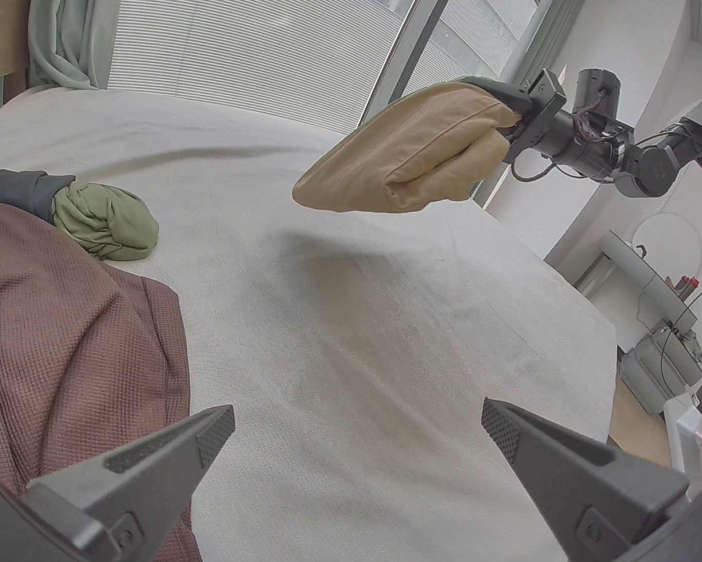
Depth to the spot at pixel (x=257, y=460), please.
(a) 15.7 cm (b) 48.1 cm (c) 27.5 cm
a
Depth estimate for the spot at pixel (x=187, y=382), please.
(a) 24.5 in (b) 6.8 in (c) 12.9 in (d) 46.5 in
b
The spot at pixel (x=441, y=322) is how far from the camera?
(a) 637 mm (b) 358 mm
b
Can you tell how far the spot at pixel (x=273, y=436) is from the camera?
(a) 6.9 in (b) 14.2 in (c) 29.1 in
a
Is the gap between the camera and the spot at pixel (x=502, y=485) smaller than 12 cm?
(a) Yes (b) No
b
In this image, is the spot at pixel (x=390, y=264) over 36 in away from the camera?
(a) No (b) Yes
a
